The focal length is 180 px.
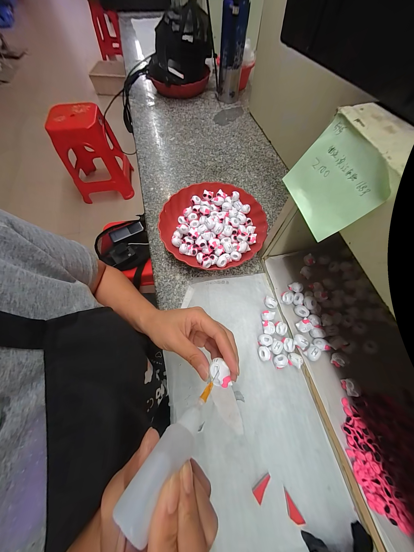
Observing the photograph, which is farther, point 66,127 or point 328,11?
point 66,127

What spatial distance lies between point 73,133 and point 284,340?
1658 millimetres

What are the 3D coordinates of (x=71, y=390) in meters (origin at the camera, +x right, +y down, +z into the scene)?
(-0.125, 0.105, 0.162)

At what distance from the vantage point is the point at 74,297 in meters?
0.201

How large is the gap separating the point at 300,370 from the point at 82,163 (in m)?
2.153

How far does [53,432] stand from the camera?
0.146m

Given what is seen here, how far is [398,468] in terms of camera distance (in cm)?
24.8

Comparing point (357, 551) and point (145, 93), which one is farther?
point (145, 93)

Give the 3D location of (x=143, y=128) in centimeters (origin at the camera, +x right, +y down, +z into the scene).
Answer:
(-23.1, -54.1, 64.7)

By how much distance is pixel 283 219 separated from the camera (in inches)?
11.61

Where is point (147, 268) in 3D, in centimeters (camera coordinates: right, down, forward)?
(-23.1, -2.9, 68.6)

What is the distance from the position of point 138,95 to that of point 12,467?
1.106 metres

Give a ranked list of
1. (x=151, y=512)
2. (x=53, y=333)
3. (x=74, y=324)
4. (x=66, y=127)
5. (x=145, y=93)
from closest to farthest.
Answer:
(x=151, y=512)
(x=53, y=333)
(x=74, y=324)
(x=145, y=93)
(x=66, y=127)

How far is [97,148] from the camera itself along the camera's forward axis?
1237mm

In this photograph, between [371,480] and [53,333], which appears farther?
[371,480]

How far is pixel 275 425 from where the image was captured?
11.44 inches

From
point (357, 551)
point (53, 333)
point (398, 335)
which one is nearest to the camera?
point (53, 333)

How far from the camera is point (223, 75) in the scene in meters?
0.656

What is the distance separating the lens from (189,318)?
200mm

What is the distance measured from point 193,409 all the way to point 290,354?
0.196m

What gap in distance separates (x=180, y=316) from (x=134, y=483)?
0.415 feet

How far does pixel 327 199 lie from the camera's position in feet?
0.599

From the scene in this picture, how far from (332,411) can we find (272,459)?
122 mm
